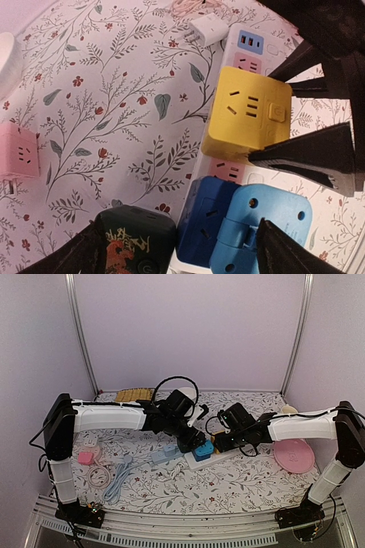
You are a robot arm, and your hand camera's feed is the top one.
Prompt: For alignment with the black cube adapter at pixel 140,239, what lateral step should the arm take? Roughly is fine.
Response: 3cm left

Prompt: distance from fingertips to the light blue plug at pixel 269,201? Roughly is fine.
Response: About 5cm

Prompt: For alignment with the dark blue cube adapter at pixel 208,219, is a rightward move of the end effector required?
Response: Yes

